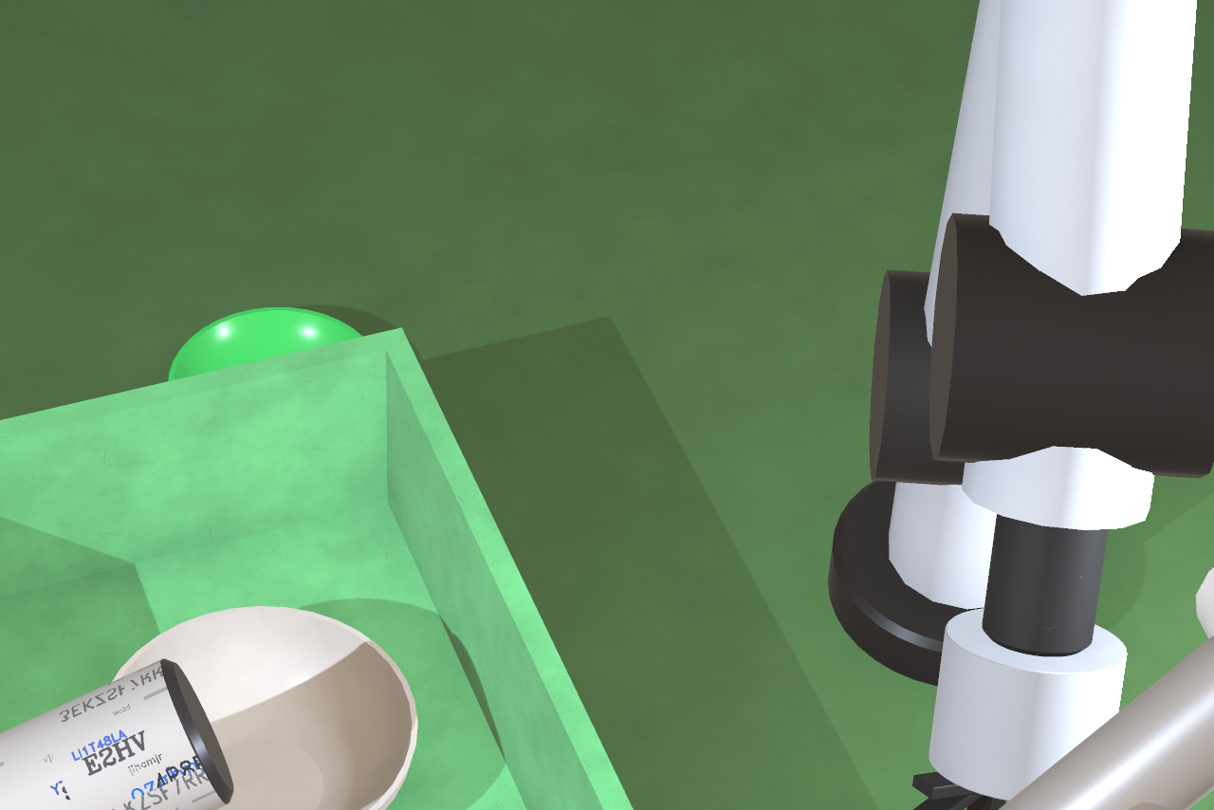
Input: depth of point [1193, 110]
Use meters. Tell me briefly.
Output: Estimated at 2.09 m.
Input: From the camera's point of view, how much farther is point [14, 19] than point [383, 777], in meters? Answer in a sentence.
Output: The gap is 0.45 m.
Input: Between point [974, 4] and point [77, 510], which is further from where the shot was taken? Tell me briefly.
Output: Probably point [974, 4].
Input: Of the two, point [182, 471] and point [1086, 561], which one is farther back? Answer in a sentence.
Output: My answer is point [182, 471].
Input: How far would I have to move to get from point [77, 510] to point [182, 471] in a straight line, in meters? Tell me briefly.
Output: Roughly 0.06 m.
